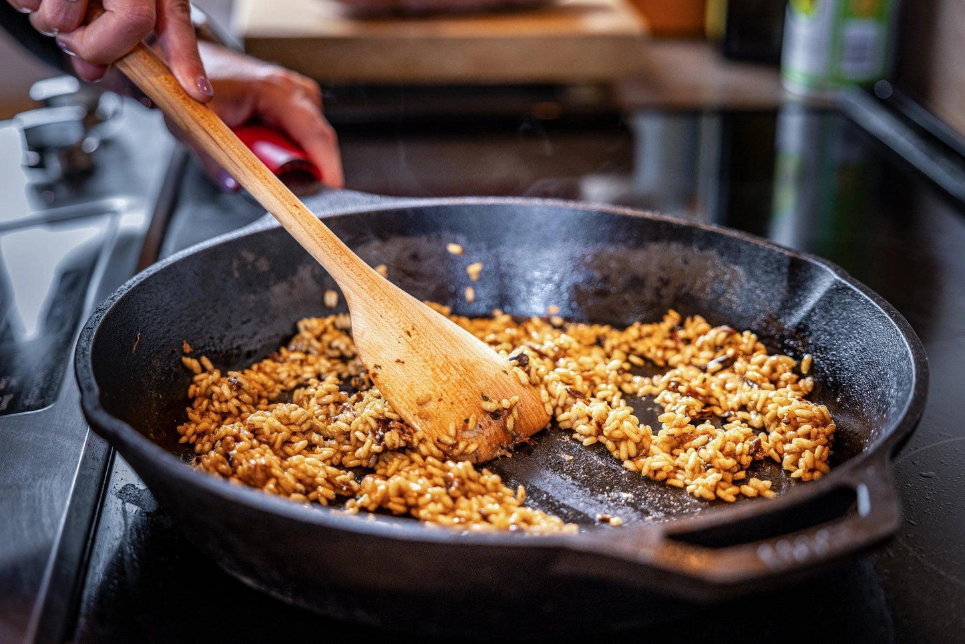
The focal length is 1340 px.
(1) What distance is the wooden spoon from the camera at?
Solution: It's 52.6cm away.
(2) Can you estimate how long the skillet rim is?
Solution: It's about 25.4cm long.
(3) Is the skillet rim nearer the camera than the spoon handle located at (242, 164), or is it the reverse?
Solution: That would be the skillet rim.
